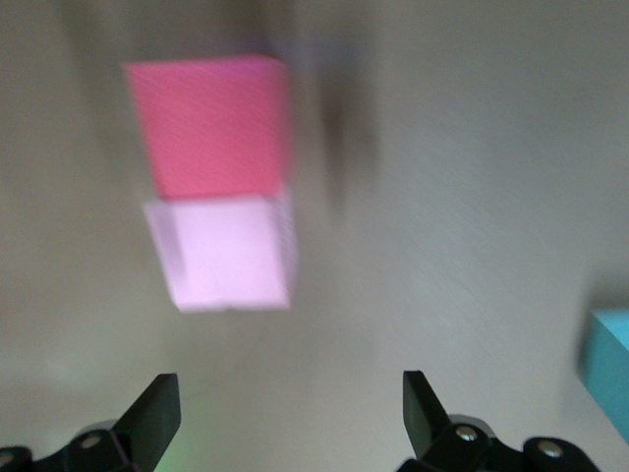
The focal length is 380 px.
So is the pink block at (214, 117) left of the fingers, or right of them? Looks like left.
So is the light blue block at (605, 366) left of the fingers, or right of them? Looks like right.
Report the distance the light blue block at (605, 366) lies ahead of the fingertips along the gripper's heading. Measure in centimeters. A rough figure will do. About 7 centimeters, forward only.
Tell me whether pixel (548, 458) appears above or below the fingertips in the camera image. Pixel (548, 458) appears below the fingertips in the camera image.
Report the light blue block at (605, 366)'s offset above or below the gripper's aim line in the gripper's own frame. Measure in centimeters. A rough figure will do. Move 3 centimeters down.
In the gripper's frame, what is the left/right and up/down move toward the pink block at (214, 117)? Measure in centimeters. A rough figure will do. Move 3 centimeters left and 11 centimeters up.
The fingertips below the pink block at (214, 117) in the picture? Yes.
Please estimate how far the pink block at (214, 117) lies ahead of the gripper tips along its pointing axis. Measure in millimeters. Roughly 17 millimeters.
